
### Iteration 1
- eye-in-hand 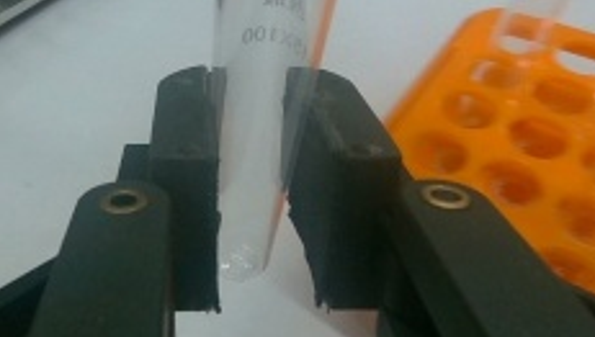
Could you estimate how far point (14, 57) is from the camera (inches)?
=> I'd say 11.4 inches.
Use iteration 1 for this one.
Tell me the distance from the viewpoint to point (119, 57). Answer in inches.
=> The camera is 11.4 inches from point (119, 57).
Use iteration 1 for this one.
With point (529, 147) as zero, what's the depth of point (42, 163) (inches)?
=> Point (42, 163) is 1.9 inches farther back.

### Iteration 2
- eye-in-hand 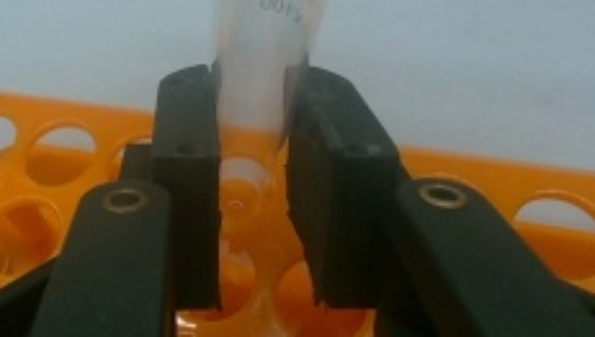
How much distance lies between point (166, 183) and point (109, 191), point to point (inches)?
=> I get 0.3 inches.

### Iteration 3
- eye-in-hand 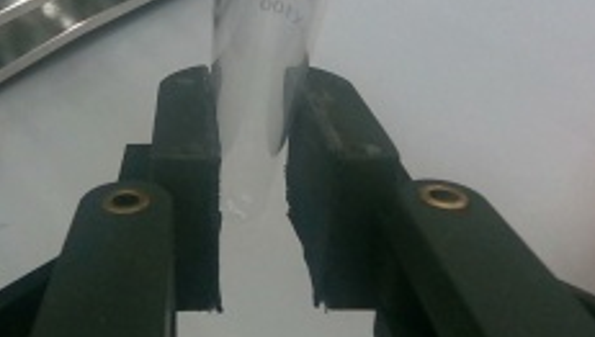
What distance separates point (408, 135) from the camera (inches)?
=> Estimated at 9.7 inches.
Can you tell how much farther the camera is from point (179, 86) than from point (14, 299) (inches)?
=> 1.2 inches, approximately.
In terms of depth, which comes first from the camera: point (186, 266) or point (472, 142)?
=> The closer one is point (186, 266).

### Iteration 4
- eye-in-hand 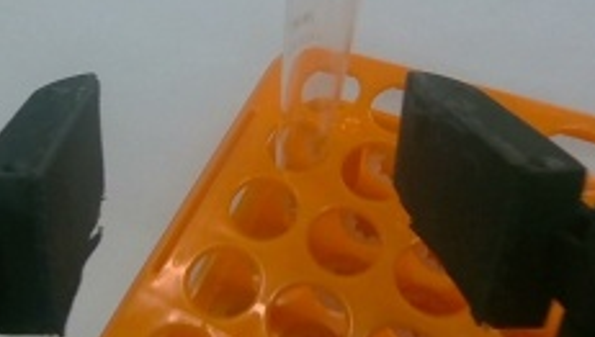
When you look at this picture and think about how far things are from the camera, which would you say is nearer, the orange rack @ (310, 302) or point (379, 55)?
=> The orange rack @ (310, 302) is closer.
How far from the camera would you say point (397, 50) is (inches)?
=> It's 9.5 inches away.
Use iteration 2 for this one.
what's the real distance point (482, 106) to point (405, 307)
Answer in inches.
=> Straight line: 5.3 inches.
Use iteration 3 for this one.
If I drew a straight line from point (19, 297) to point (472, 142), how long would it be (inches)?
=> Roughly 8.2 inches.
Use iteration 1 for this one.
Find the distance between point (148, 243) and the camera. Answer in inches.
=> Its depth is about 2.6 inches.
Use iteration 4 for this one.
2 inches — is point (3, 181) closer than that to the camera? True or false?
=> false
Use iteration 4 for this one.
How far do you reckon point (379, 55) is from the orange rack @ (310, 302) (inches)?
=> Approximately 5.2 inches.
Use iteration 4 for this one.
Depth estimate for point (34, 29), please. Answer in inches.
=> Depth: 10.2 inches.
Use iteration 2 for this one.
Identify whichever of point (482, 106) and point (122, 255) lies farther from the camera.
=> Point (482, 106) is further away.
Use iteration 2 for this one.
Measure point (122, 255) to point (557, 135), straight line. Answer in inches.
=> Best guess: 6.6 inches.
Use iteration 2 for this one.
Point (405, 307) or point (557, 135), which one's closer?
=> Point (405, 307), by the look of it.
